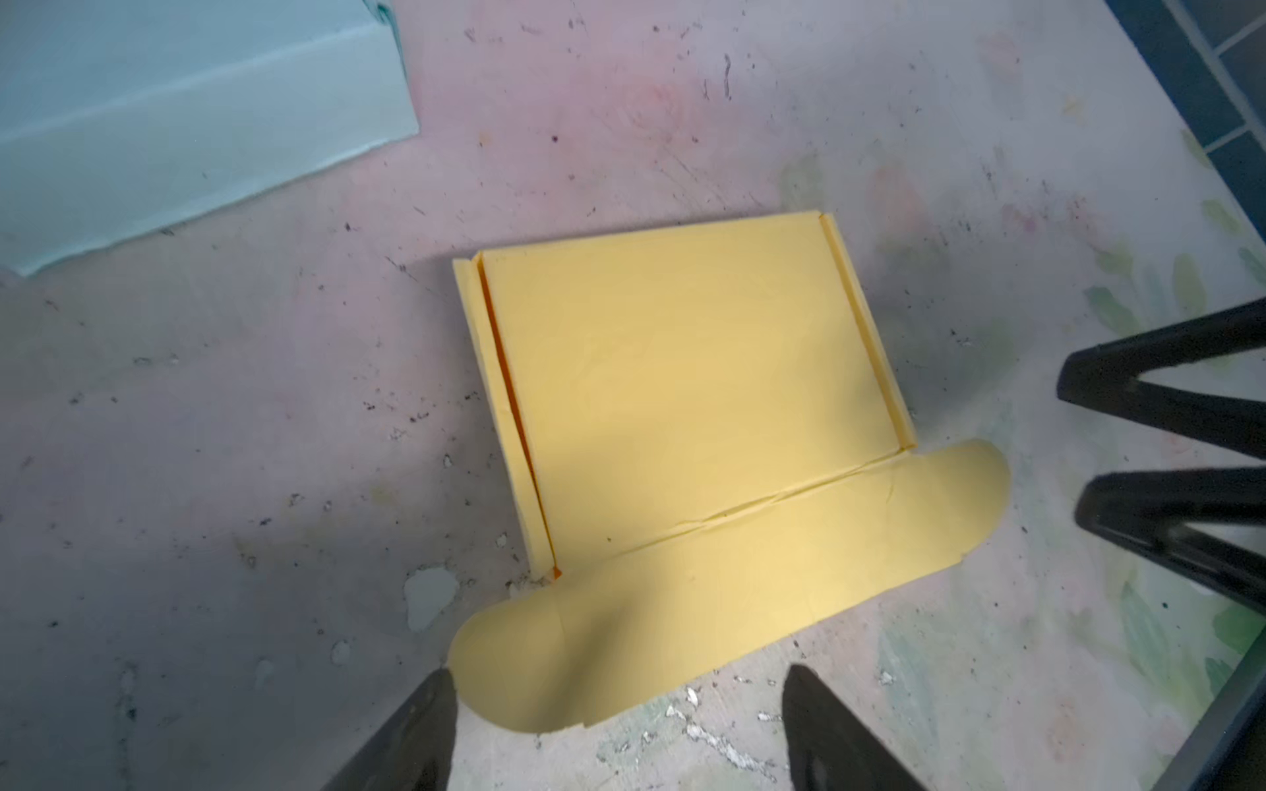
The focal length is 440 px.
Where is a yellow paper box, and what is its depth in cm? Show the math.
Position in the image: (727, 498)
Opposite edges: (687, 226), (739, 656)
Span in pixels = √((739 - 687)² + (656 - 226)²) = 433 px
Physical span ≈ 14.3 cm
Distance from the camera = focal length · physical span / span in pixels = 440 · 14.3 / 433 = 14.5 cm
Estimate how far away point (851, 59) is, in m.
0.277
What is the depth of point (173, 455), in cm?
15.6
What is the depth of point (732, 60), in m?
0.254
